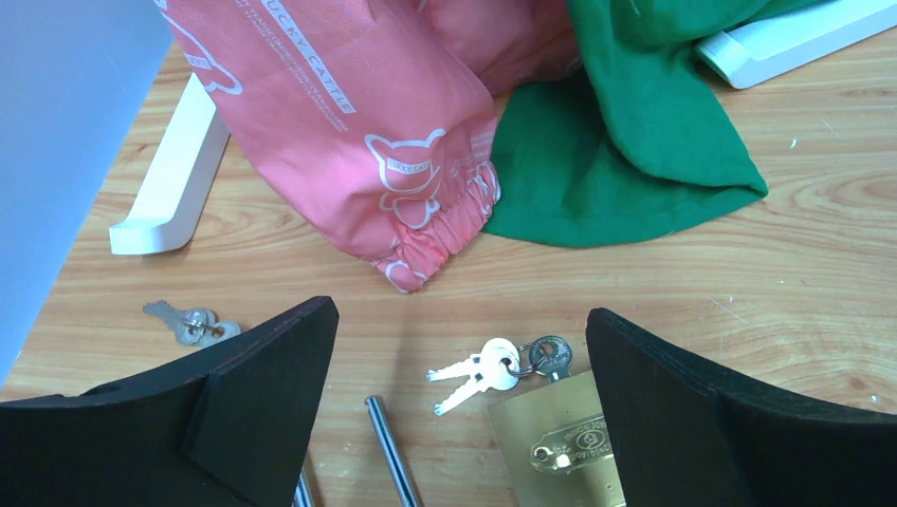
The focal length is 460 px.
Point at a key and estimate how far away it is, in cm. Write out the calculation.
Position in the image: (552, 348)
Endpoints: (550, 336), (550, 381)
Apparent size = 381 − 336 = 45 px
Physical size ≈ 2.0 cm
Depth = focal length × physical size ÷ apparent size = 460 × 2.0 ÷ 45 = 20.4 cm
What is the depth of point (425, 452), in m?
0.197
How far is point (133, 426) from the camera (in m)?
0.061
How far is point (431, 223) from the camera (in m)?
0.209
